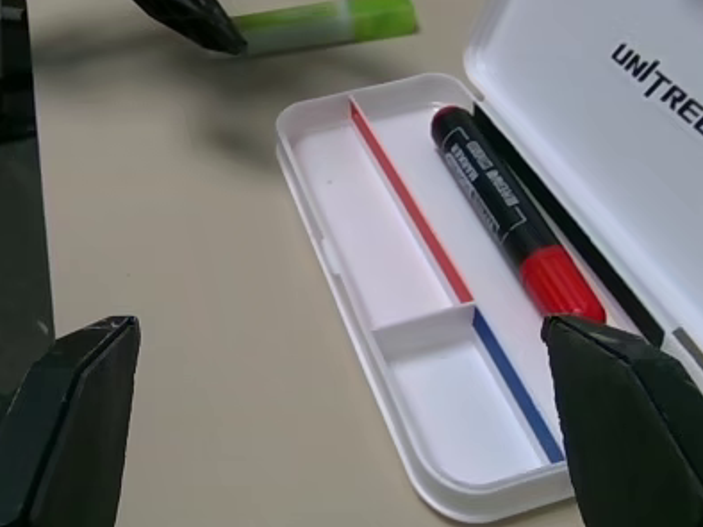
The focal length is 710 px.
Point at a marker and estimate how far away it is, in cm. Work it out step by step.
Location: (505, 211)
Edge pixels: (492, 235), (534, 208)
Apparent size = sqrt((534 - 492)^2 + (235 - 208)^2) = 50 px
True size ≈ 1.7 cm
Depth = focal length * true size / apparent size = 710 * 1.7 / 50 = 24.1 cm
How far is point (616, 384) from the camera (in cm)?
9.7
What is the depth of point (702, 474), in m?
0.079
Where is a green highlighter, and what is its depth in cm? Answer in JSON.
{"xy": [382, 15], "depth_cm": 36.5}
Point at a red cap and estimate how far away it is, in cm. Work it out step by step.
Location: (554, 279)
Edge pixels: (537, 307), (584, 278)
Apparent size = sqrt((584 - 537)^2 + (307 - 278)^2) = 55 px
True size ≈ 1.7 cm
Depth = focal length * true size / apparent size = 710 * 1.7 / 55 = 21.9 cm
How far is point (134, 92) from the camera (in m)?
0.358
